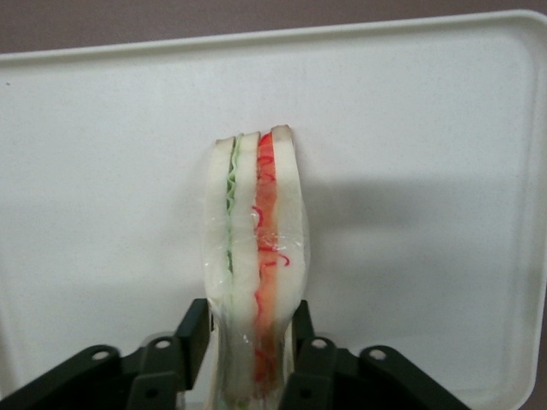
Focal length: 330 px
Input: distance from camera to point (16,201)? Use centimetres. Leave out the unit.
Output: 21.4
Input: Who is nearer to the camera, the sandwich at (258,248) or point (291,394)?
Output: point (291,394)
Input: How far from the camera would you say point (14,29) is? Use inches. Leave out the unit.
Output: 7.7
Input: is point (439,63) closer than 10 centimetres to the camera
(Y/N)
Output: N.
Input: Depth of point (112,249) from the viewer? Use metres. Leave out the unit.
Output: 0.220
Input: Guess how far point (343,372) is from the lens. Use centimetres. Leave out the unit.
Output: 10.6
